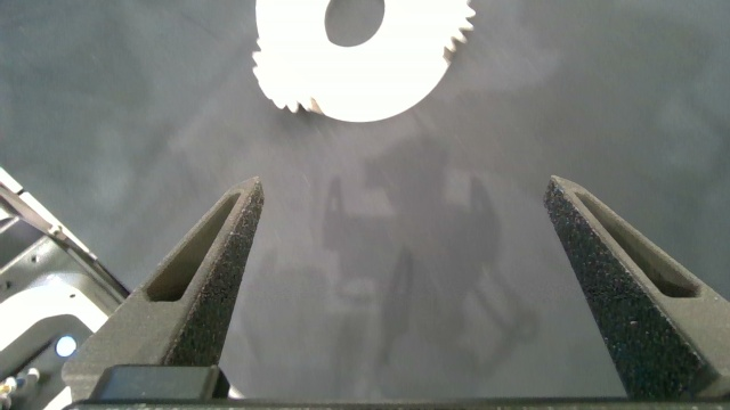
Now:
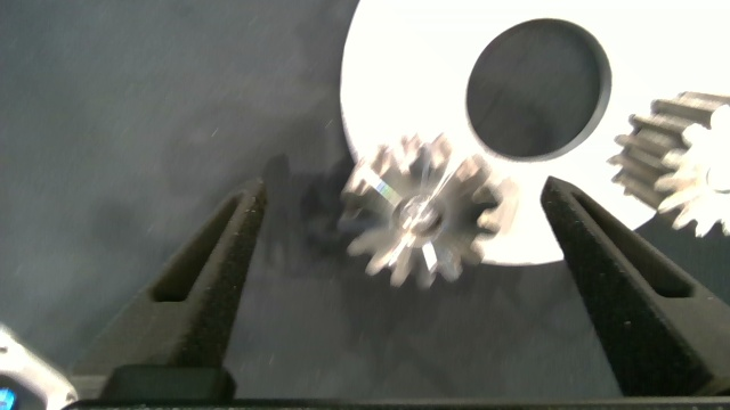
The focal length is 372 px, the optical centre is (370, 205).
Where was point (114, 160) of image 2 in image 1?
[151, 106]
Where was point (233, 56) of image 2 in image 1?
[210, 35]
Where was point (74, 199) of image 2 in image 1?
[128, 137]
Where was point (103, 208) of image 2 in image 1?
[144, 139]
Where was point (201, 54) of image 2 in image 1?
[195, 38]
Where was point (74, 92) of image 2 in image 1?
[133, 73]
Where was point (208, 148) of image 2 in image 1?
[200, 88]
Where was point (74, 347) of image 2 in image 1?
[122, 250]
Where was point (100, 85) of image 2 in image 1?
[146, 66]
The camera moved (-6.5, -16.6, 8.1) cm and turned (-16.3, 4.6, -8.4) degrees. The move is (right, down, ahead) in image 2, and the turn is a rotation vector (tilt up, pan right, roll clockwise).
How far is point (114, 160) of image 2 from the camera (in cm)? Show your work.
Match in image 1: (151, 106)
Lens distortion: small
With the camera's turn undone = (151, 106) rotated by (16.3, -4.6, 8.4) degrees = (101, -73)
Disparity in y = -73 - 160 = -233 px
Pixels from centre = -73 - 205 = -278 px
Depth = (focal length * move down - pixels from centre * move ahead) / disparity = (372 * (-16.6) - (-278) * 8.1) / (-233) = (-6175.2 - (-2251.8)) / (-233) = -3923.4 / (-233) = 16.8 cm
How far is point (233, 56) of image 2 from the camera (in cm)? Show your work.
Match in image 1: (210, 35)
Lens distortion: small
With the camera's turn undone = (210, 35) rotated by (16.3, -4.6, 8.4) degrees = (176, -161)
Disparity in y = -161 - 56 = -217 px
Pixels from centre = -161 - 205 = -366 px
Depth = (focal length * move down - pixels from centre * move ahead) / disparity = (372 * (-16.6) - (-366) * 8.1) / (-217) = (-6175.2 - (-2964.6)) / (-217) = -3210.6 / (-217) = 14.8 cm
